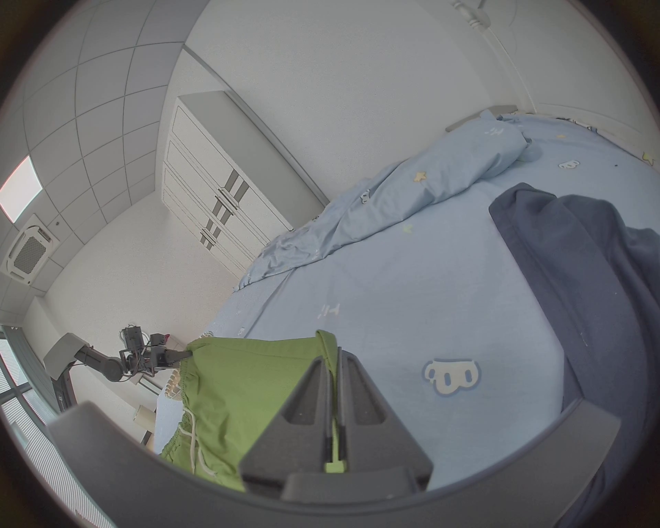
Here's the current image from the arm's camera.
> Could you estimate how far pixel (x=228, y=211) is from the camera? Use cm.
145.7 centimeters
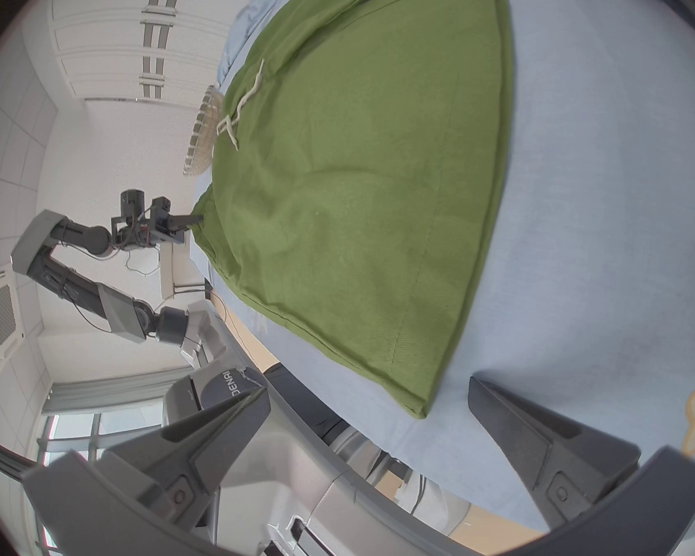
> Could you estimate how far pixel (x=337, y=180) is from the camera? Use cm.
12.4 centimeters
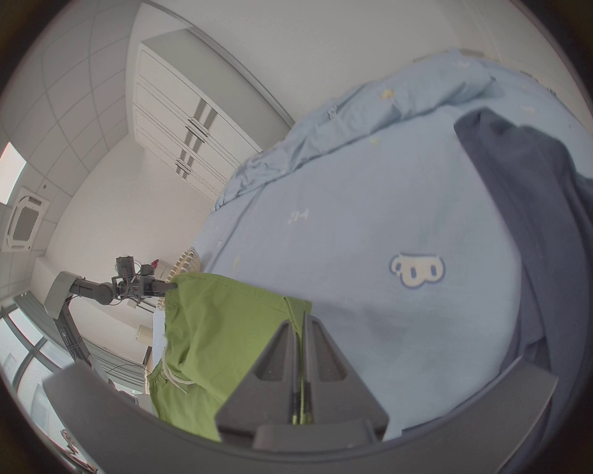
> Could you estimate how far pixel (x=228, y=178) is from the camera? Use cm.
164.5 centimeters
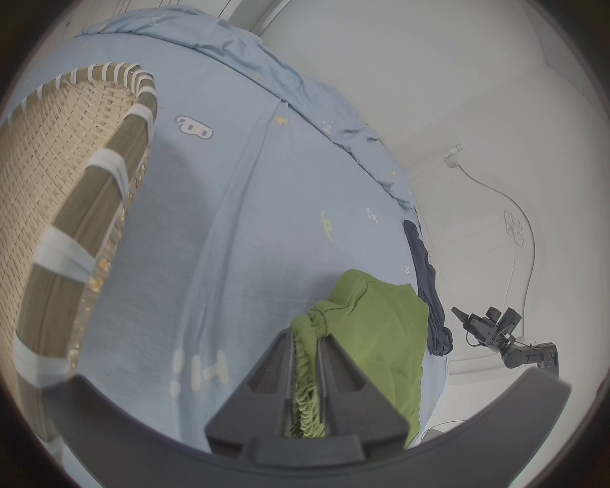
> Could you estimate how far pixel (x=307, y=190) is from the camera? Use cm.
25.0 centimeters
